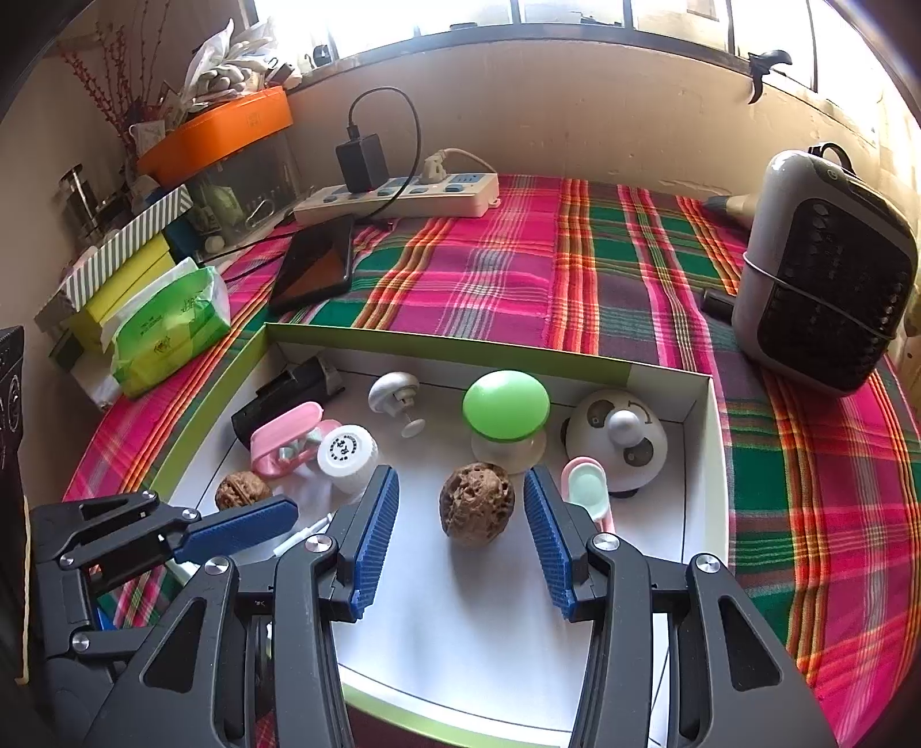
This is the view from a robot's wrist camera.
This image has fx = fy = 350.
**If depth keying removed only the more distant of the walnut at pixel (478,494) and the power strip, would the power strip stay in the picture?
A) no
B) yes**
A) no

**Reading the picture upward from its lower edge, which comes last, the walnut or the power strip?
A) the power strip
B) the walnut**
A) the power strip

